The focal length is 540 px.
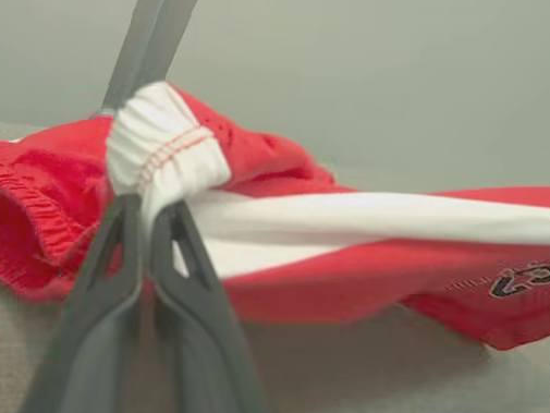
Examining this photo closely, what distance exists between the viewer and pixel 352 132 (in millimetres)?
895

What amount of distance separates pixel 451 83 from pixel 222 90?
399 millimetres

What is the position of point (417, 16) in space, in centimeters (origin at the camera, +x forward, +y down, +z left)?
(80.4, -26.7, -19.5)

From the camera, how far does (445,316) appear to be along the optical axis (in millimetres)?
336

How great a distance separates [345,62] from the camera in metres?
0.794

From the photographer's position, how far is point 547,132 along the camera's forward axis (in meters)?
1.141

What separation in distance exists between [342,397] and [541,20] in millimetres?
859

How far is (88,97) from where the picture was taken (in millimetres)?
624

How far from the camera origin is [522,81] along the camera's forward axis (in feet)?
3.297

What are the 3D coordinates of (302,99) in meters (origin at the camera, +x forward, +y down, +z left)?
(0.800, -0.156, -0.038)

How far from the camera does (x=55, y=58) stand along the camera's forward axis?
56.9cm

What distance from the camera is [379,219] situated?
143 millimetres

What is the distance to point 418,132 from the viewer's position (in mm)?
969

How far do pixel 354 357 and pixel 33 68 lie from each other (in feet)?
1.572

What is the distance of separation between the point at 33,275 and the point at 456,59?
828 millimetres

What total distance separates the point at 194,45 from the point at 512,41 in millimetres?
540

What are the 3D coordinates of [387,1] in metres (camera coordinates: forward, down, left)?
(0.759, -0.276, -0.147)
